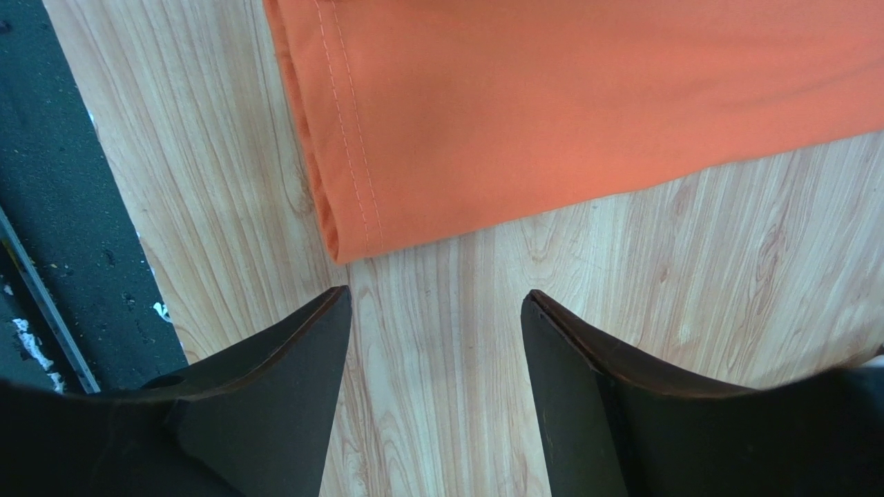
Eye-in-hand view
Operator: The gripper tips — how far from the cloth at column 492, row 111? Spell it out.
Robot: Eight centimetres.
